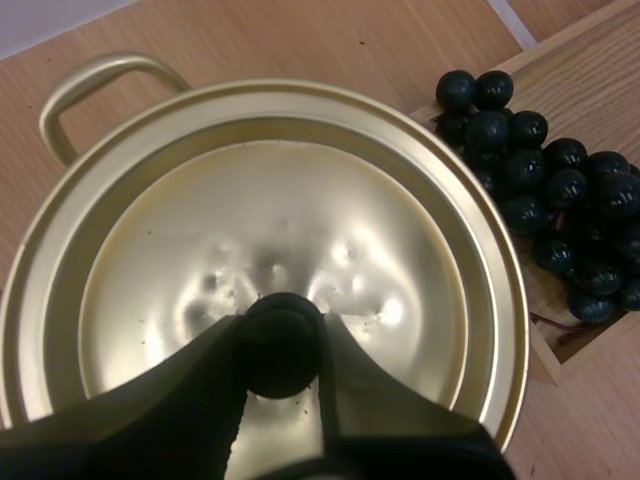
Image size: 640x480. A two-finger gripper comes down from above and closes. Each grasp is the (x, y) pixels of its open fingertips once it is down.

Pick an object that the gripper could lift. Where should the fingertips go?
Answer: [[29, 174], [217, 68]]

